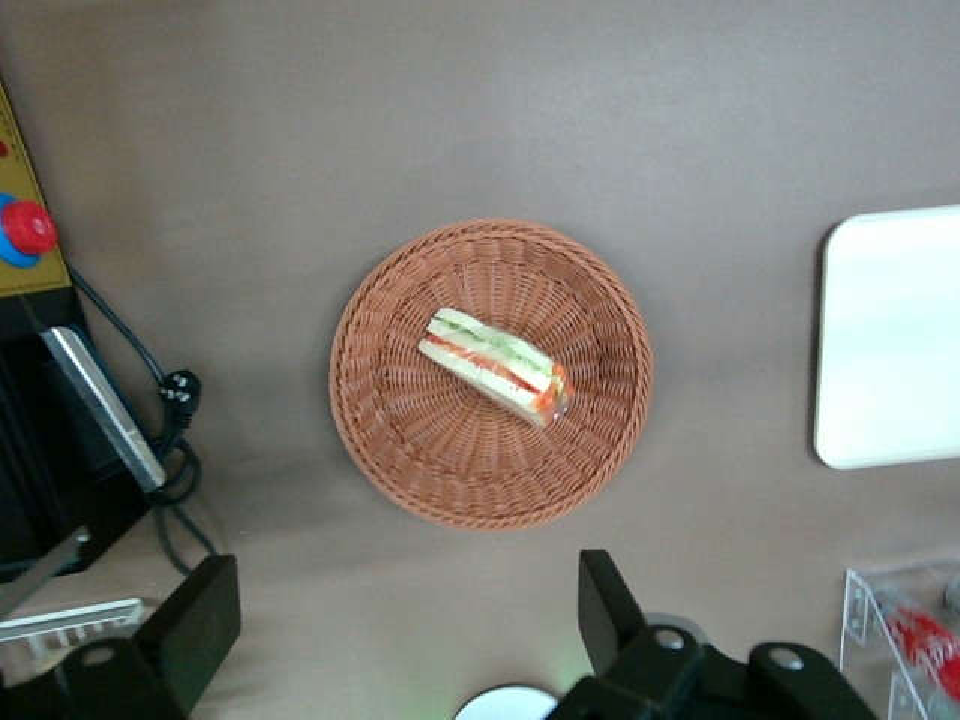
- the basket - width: 29.3 cm
